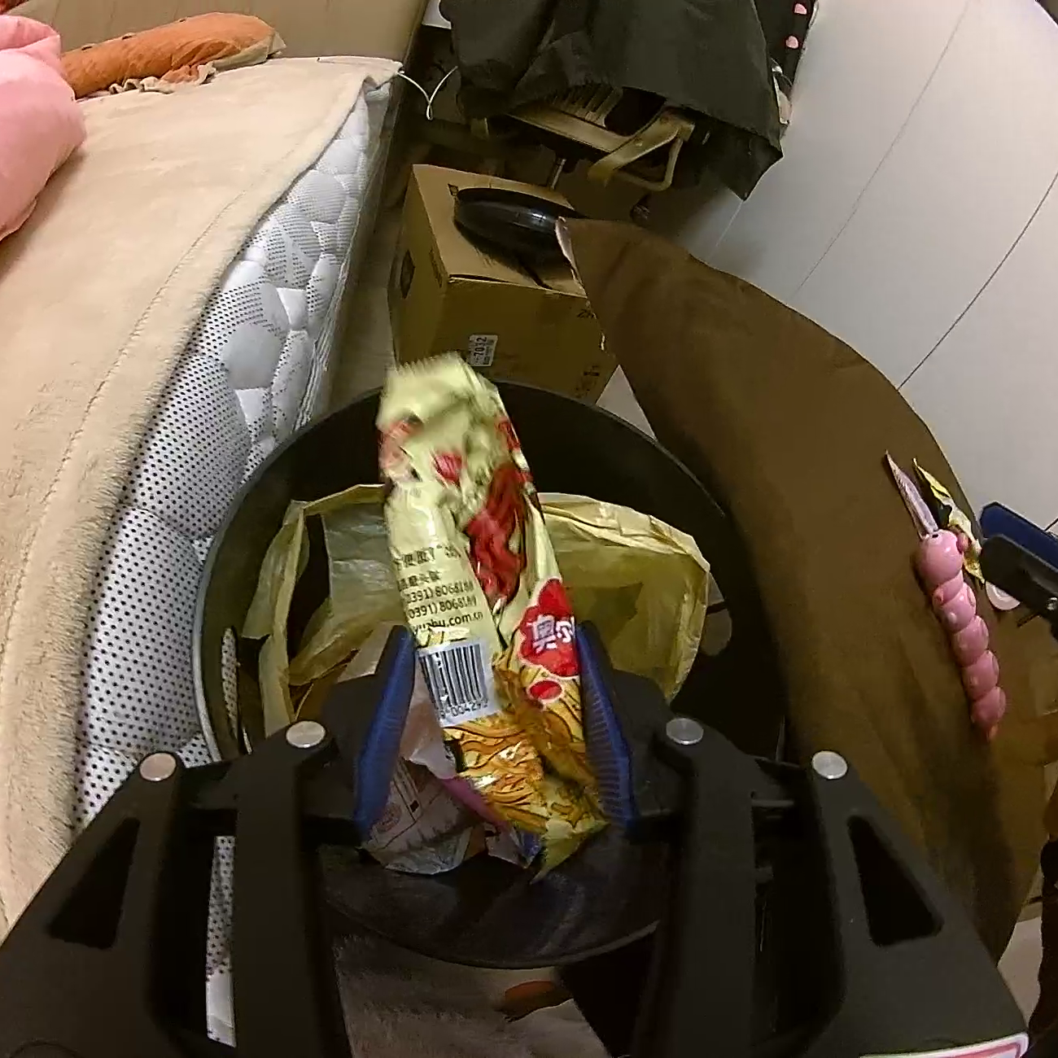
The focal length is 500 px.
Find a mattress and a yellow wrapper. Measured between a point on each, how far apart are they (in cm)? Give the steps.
Mattress: pixel (251, 376), depth ~ 19.0 cm
Yellow wrapper: pixel (487, 608), depth ~ 10.9 cm
Gap in the image plane ~ 12.9 cm
Depth gap = 19.0 - 10.9 = 8.1 cm
Distance = sqrt(gap in the image plane**2 + depth gap**2) = sqrt(12.9**2 + 8.1**2) = 15.2 cm
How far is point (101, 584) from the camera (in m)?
0.104
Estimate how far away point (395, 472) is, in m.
0.124
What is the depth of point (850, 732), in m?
0.137
